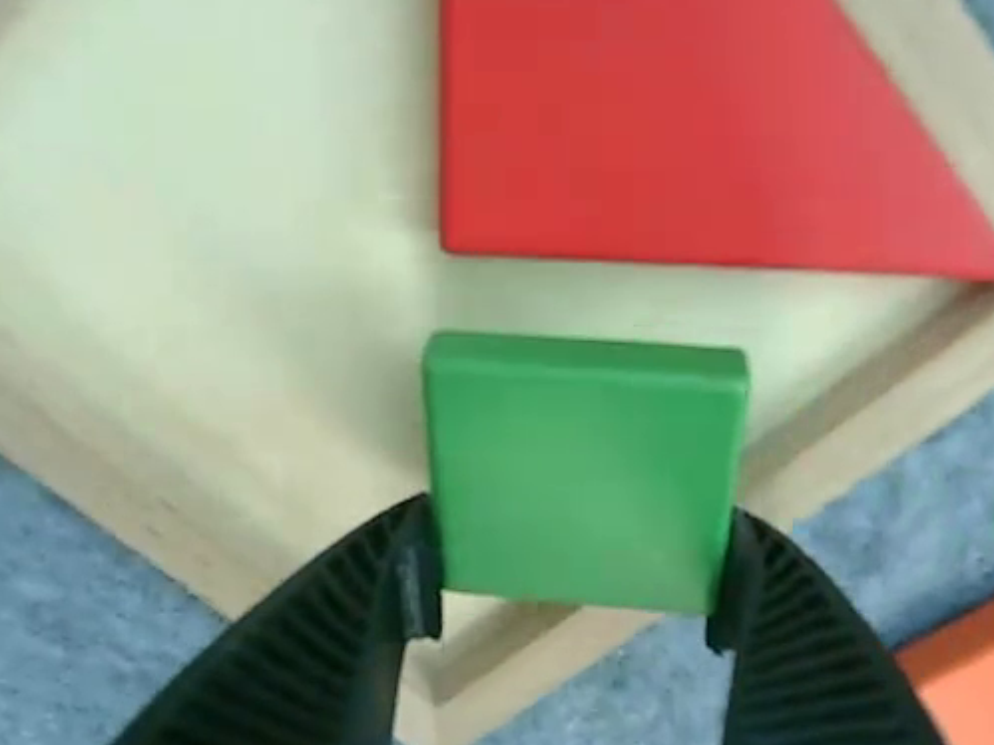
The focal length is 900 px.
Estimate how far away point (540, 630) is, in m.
0.14
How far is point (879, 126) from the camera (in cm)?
9.8
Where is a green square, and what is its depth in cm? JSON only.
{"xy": [586, 467], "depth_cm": 10.4}
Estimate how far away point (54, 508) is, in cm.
13.3
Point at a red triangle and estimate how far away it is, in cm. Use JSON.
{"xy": [666, 80], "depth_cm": 9.7}
